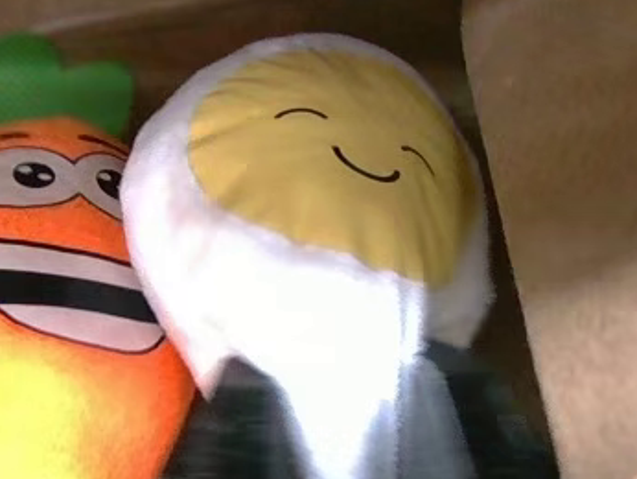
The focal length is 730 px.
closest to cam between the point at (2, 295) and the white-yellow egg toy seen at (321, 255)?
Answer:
The white-yellow egg toy seen at (321, 255).
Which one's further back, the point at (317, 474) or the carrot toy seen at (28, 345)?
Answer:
The carrot toy seen at (28, 345).
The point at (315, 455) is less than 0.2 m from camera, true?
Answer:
Yes.
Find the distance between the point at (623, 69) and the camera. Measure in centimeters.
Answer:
About 8 cm.
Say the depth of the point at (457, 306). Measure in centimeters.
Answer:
About 11 cm.
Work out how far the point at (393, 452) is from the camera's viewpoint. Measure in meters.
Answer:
About 0.09 m.
